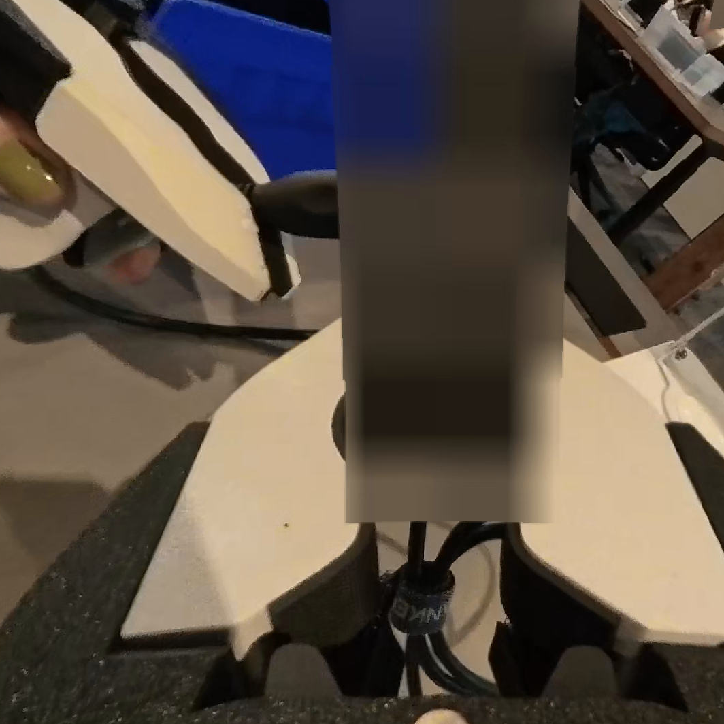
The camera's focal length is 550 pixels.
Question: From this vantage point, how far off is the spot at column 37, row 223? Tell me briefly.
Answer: About 14.7 cm from the camera.

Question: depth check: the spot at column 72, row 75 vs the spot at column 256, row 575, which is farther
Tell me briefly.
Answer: The spot at column 72, row 75 is the farther one.

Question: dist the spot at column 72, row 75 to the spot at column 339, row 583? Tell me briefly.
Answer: roughly 11.5 cm

